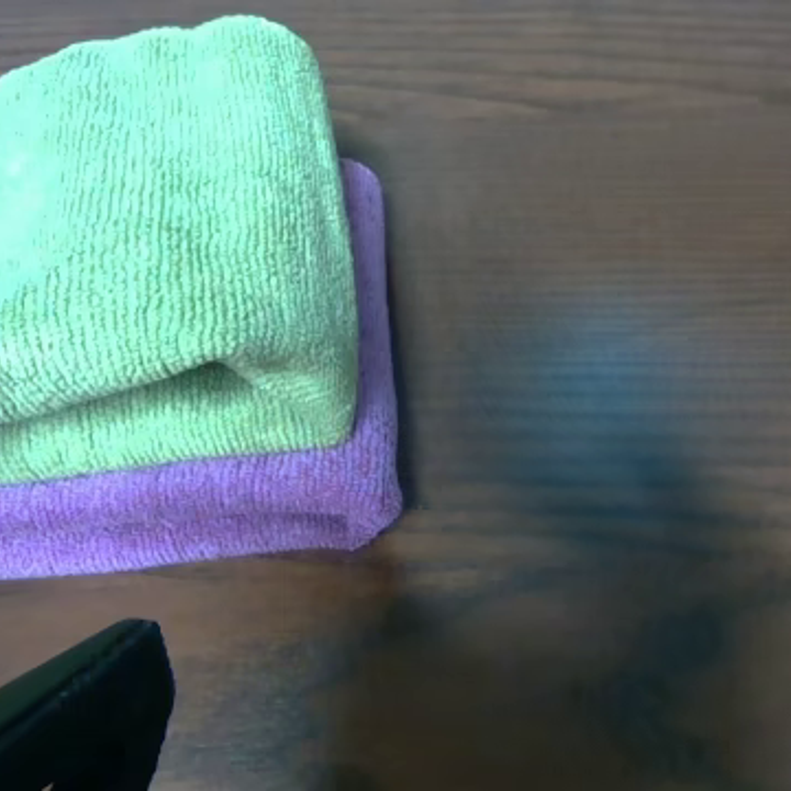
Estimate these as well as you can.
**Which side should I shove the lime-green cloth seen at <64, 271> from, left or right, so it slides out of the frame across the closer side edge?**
right

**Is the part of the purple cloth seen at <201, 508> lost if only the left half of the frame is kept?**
no

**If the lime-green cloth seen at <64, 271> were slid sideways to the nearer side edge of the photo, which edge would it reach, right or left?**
left

